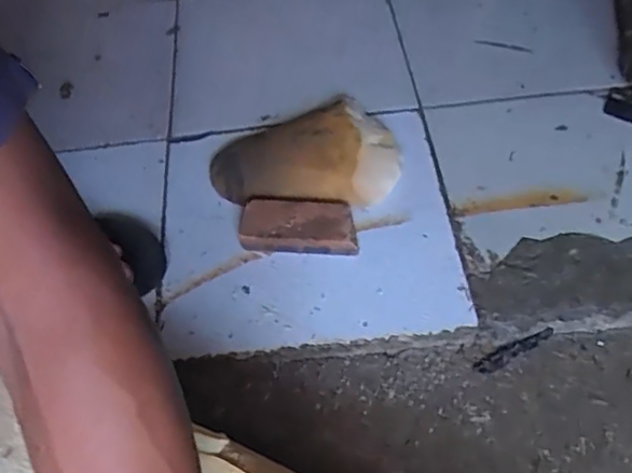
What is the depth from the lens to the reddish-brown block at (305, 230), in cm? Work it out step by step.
Opposite edges: (238, 224), (355, 229)
Actual size across the view ≈ 11.8 cm
Size in pixels = √((355 - 238)² + (229 - 224)²) = 117 px
Focal length ≈ 650 px
Distance = focal length × actual size / size in pixels = 650 × 11.8 / 117 = 65.6 cm
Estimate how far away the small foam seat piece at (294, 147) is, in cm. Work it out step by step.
Opposite edges: (222, 198), (389, 130)
Actual size across the view ≈ 19.8 cm
Size in pixels = √((389 - 222)² + (198 - 130)²) = 180 px
Distance = focal length × actual size / size in pixels = 650 × 19.8 / 180 = 71.5 cm
